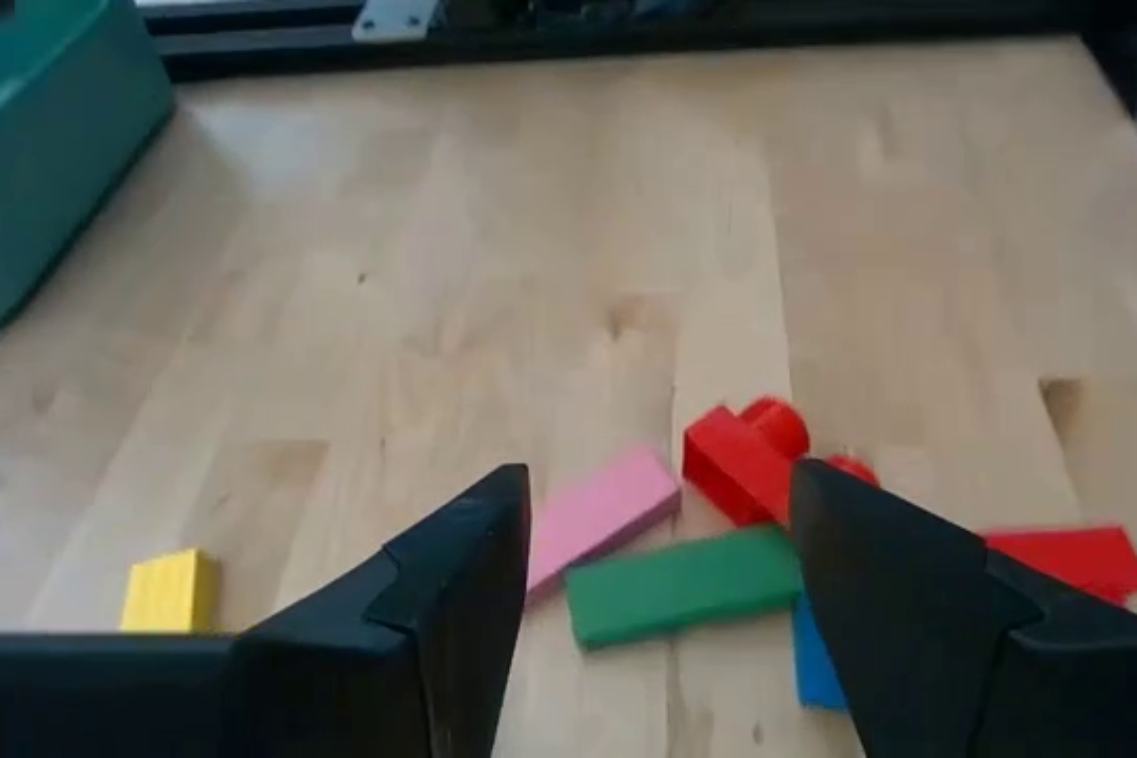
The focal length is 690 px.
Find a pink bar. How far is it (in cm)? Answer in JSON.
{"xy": [603, 519], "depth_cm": 23.4}
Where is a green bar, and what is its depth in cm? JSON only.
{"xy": [683, 584], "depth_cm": 21.6}
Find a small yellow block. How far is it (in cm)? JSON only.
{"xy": [169, 590], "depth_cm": 23.3}
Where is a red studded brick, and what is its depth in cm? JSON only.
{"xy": [750, 457], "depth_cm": 22.2}
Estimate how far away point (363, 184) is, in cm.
37.8
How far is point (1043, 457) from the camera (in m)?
0.245
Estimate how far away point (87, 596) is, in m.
0.250
